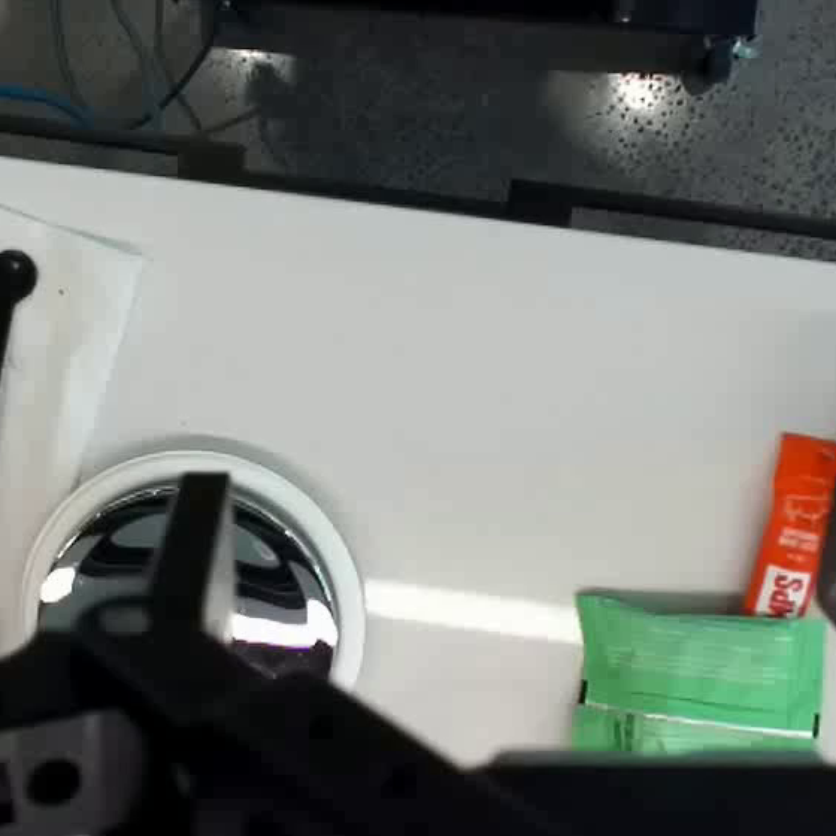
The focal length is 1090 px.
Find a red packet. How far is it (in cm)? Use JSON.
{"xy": [790, 581], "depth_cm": 45.7}
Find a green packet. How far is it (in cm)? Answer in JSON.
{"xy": [697, 682], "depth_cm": 45.0}
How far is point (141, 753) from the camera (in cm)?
10.8
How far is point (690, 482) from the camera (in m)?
0.47
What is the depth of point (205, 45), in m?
1.28
